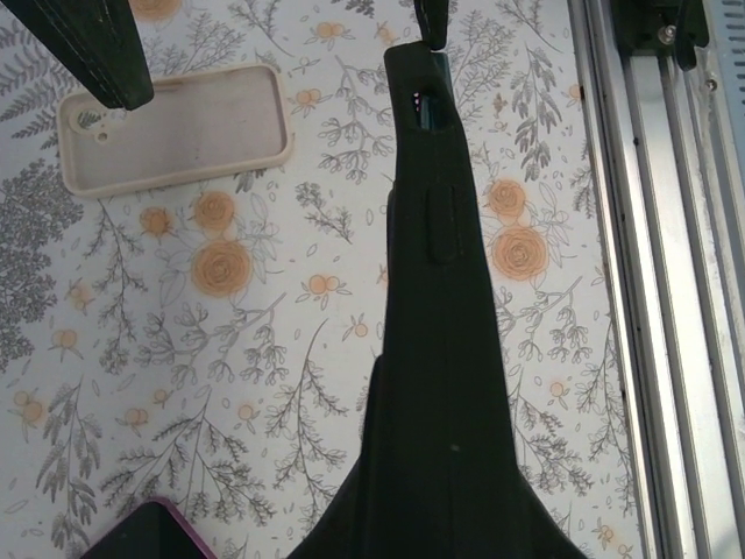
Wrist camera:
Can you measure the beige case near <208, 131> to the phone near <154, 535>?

262 mm

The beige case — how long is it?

153 mm

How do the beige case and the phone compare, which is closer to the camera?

the phone

